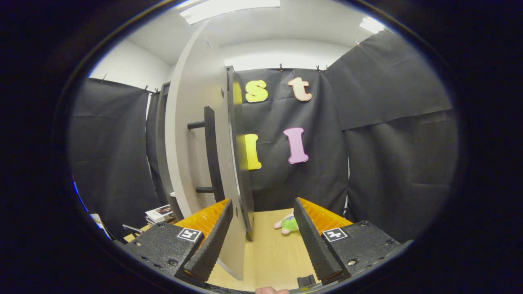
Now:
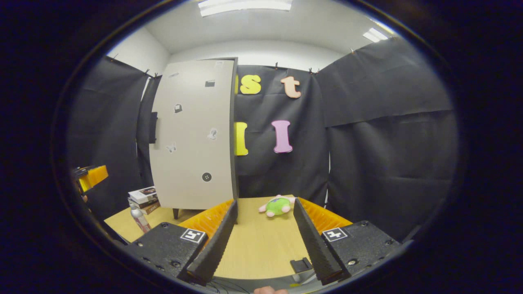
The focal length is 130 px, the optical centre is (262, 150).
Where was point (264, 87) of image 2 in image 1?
[271, 93]
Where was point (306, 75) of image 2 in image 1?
[314, 74]
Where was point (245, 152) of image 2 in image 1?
[258, 165]
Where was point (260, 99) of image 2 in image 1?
[268, 106]
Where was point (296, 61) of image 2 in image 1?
[302, 59]
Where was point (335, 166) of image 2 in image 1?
[354, 172]
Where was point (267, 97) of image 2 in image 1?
[276, 103]
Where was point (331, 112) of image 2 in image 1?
[347, 113]
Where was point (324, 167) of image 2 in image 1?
[343, 173]
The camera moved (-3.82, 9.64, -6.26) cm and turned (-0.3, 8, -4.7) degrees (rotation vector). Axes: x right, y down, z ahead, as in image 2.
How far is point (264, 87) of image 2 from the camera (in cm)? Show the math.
In image 1: (271, 93)
Lens distortion: too large to triangulate
Estimated depth ≈ 110.8 cm
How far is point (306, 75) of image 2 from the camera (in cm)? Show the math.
In image 1: (314, 74)
Lens distortion: too large to triangulate
Estimated depth ≈ 111.5 cm
